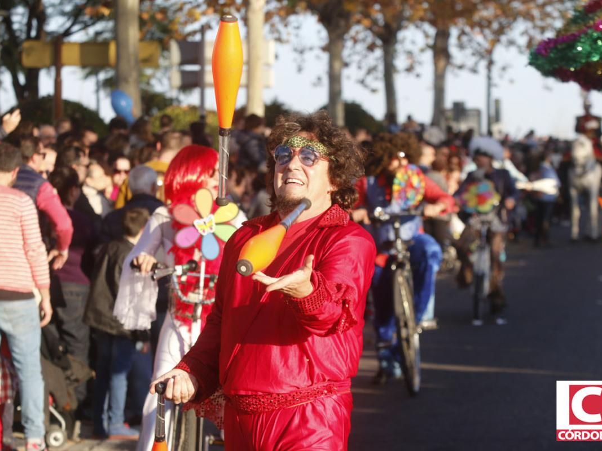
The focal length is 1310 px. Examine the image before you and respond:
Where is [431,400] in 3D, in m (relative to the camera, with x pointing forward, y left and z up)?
(9.74, -0.97, -1.30)

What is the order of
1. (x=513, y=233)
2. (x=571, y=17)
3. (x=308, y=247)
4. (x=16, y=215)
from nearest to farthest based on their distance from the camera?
(x=308, y=247)
(x=571, y=17)
(x=16, y=215)
(x=513, y=233)

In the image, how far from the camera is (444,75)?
3820 cm

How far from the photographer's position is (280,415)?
4.37 metres

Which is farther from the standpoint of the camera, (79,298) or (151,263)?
(79,298)

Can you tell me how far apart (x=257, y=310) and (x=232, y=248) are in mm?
355

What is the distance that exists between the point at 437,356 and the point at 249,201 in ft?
7.60

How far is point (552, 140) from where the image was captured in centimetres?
3911

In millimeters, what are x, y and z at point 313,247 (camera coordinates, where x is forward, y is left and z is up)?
(4450, -44, -74)

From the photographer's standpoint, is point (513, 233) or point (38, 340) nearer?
point (38, 340)

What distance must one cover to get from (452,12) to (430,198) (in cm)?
2268

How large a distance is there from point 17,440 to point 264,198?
153 inches

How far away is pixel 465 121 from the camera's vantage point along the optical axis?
1466 inches

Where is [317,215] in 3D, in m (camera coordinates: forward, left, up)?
(4.63, -0.06, 0.04)

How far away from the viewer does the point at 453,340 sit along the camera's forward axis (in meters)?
12.8

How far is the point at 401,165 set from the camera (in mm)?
10430

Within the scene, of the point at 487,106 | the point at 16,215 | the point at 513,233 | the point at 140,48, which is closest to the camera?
the point at 16,215

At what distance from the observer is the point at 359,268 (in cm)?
441

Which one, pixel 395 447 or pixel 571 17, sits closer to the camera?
pixel 571 17

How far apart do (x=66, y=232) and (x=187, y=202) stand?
1726 millimetres

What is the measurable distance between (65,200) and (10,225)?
1.58 metres

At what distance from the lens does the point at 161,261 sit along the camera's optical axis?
7.25 meters

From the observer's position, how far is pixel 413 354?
9837mm
